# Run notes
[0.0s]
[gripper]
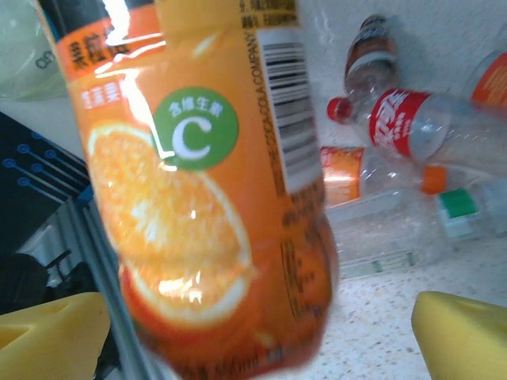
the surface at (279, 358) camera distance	0.073 metres.
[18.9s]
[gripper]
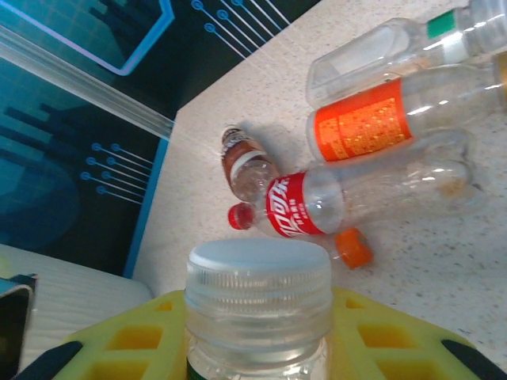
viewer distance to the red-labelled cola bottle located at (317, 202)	0.253 metres.
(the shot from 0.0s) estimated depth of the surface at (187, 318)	0.067 metres.
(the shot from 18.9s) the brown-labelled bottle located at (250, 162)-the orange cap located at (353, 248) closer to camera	The orange cap.
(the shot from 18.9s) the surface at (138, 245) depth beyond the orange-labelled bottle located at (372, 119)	0.430 metres.
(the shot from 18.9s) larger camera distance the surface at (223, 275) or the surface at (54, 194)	The surface at (54, 194).
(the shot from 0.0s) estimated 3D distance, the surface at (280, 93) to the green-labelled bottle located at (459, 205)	0.224 metres.
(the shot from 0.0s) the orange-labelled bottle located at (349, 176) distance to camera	0.286 metres.
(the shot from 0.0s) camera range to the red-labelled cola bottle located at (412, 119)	0.268 metres.
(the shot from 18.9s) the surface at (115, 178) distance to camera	0.708 metres.
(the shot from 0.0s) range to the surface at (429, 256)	0.263 metres.
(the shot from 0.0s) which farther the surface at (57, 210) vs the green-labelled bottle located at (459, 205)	The surface at (57, 210).
